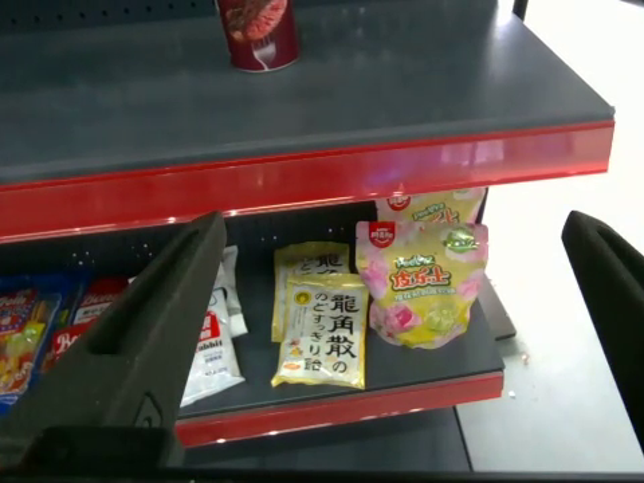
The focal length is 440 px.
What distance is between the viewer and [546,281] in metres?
1.347

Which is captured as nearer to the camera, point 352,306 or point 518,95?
point 518,95

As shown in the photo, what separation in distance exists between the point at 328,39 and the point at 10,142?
0.295 metres

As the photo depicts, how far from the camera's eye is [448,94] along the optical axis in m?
0.356

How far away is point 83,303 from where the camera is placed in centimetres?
78.3

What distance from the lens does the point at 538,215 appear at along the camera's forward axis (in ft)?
5.024

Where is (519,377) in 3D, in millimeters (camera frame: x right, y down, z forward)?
(540, 371, 1152)

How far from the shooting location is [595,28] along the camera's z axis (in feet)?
7.450

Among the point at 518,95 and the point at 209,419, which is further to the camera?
the point at 209,419

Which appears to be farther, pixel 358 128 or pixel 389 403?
pixel 389 403

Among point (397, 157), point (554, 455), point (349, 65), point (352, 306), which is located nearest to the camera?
point (397, 157)

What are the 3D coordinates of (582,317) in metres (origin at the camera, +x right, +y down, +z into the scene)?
(0.777, 0.226, 1.244)

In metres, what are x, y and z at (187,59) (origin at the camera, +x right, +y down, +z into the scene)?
(-0.132, -0.181, 0.453)

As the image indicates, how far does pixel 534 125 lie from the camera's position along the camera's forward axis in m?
0.321

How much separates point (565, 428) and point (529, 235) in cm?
65.9

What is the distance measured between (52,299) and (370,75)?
661 millimetres

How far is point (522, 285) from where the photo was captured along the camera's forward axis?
1.346 meters

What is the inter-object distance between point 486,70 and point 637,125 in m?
1.873

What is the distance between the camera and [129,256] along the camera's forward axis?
81.9 centimetres

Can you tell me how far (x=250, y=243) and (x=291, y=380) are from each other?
0.281m

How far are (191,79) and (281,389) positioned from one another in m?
0.436

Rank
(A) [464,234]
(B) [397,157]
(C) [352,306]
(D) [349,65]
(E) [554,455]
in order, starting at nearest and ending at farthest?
1. (B) [397,157]
2. (D) [349,65]
3. (A) [464,234]
4. (C) [352,306]
5. (E) [554,455]

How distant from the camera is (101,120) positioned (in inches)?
14.83
